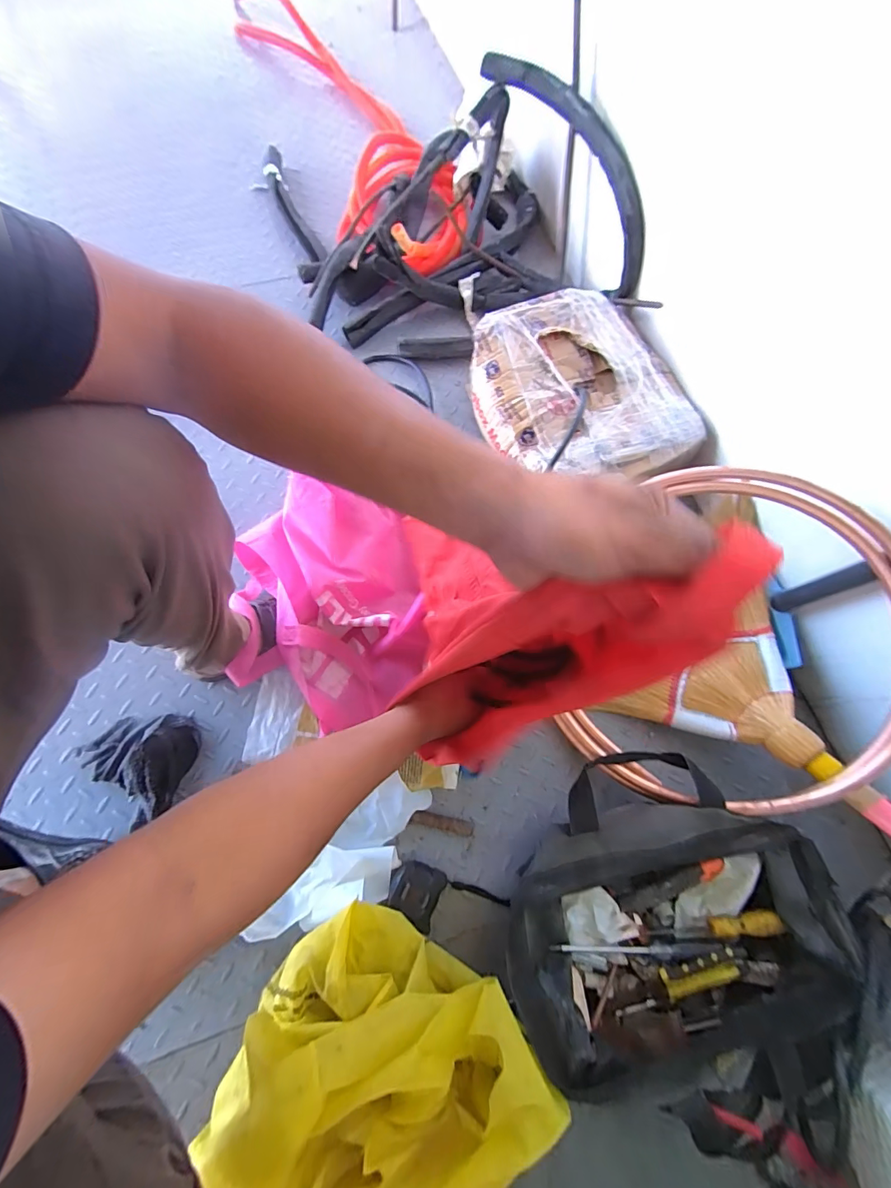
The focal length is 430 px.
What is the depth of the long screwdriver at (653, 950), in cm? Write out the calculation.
Opposite edges: (555, 952), (731, 948)
True size parallel to the image plane ≈ 20.0 cm
Apparent size = sqrt((731 - 555)^2 + (952 - 948)^2) = 176 px
Depth = focal length * true size / apparent size = 430 * 20.0 / 176 = 48.9 cm
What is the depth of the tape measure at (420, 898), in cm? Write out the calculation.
Opposite edges: (440, 870), (417, 930)
True size parallel to the image plane ≈ 8.3 cm
Apparent size = sqrt((440 - 417)^2 + (930 - 870)^2) = 64 px
Depth = focal length * true size / apparent size = 430 * 8.3 / 64 = 55.8 cm
